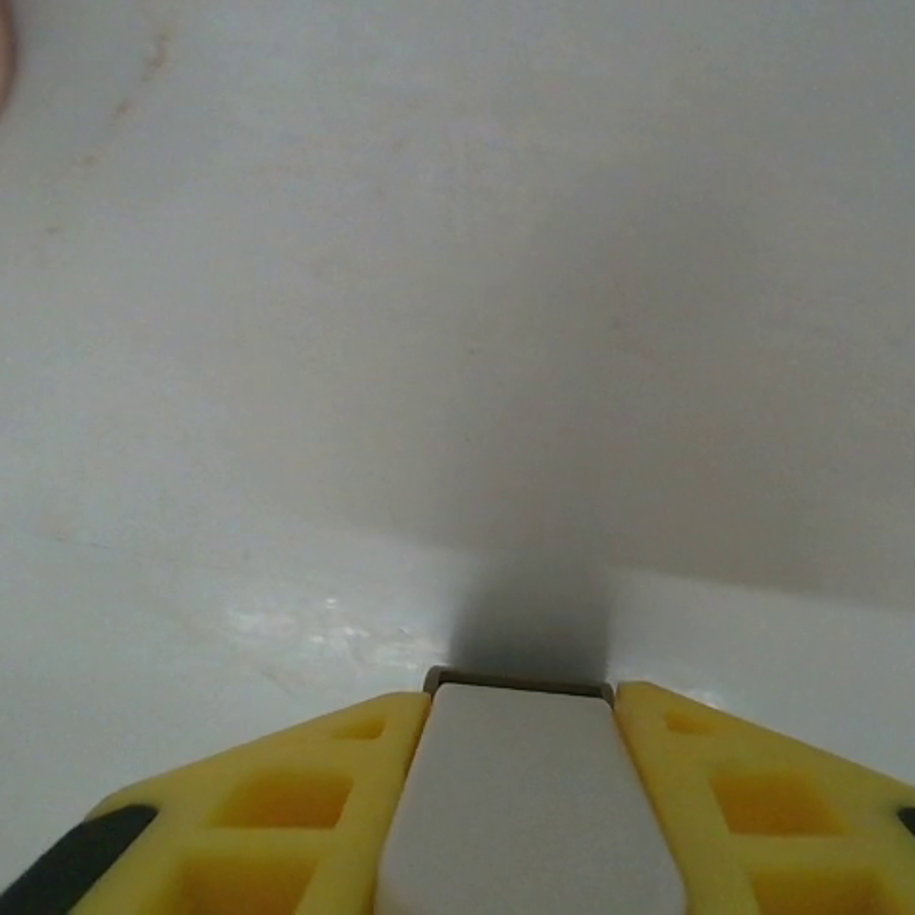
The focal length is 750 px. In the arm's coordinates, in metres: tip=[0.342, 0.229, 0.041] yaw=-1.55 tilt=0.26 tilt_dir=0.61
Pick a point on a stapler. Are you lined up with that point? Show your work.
Stapler: pixel (519, 801)
Spot straight below the gripper: (544, 631)
Error right in the picture ≈ 0.004 m
Error up in the picture ≈ 0.012 m (measured parallel to the ground, though from here the point appears below the landing spot)
Picture right, in the arm's axes = (cos(yaw), sin(yaw)) = (cos(-1.55), sin(-1.55)) = (0.021, -1.000)
Picture up, in the arm's axes = (-sin(yaw), cos(yaw)) = (1.000, 0.021)
Move = error right * picture right + error up * picture up = 0.004 * (0.021, -1.000) + 0.012 * (1.000, 0.021) = (0.012, -0.004) m
Goal = tip + move = (0.342, 0.229) + (0.012, -0.004) = (0.354, 0.225) m
Distance to move = sqrt(0.012^2 + (-0.004)^2) = 0.013 m
Lined up (within 0.02 m)? 0.013 < 0.02, so yes
